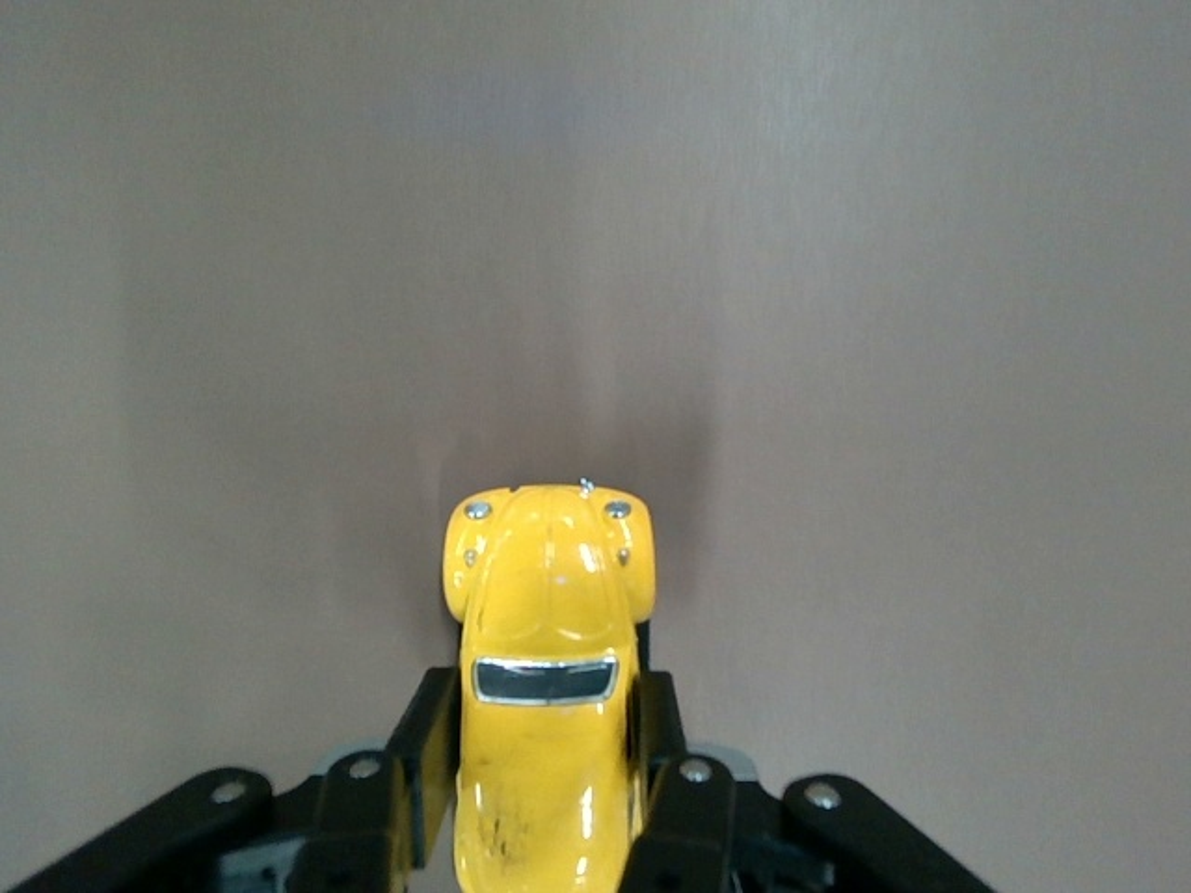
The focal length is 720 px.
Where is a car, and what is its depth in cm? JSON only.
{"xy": [548, 562], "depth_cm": 14.9}
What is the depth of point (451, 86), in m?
0.170
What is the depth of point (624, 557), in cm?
15.6
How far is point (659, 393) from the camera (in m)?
0.174
